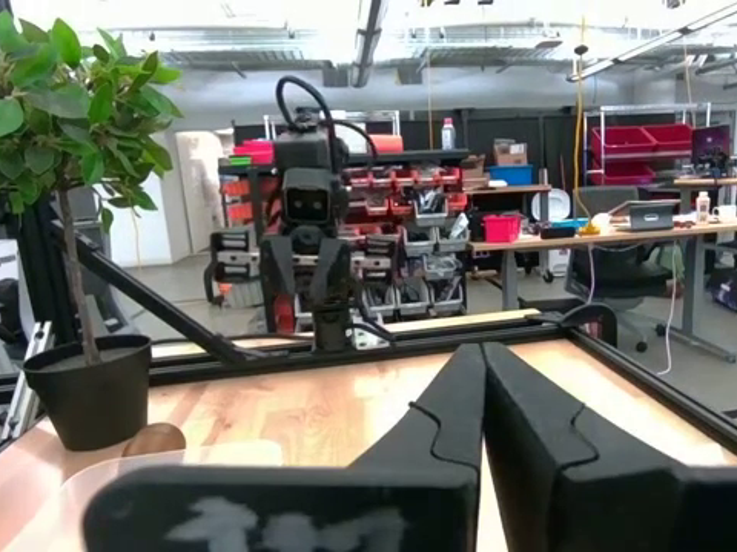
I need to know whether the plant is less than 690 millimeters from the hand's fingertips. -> Yep.
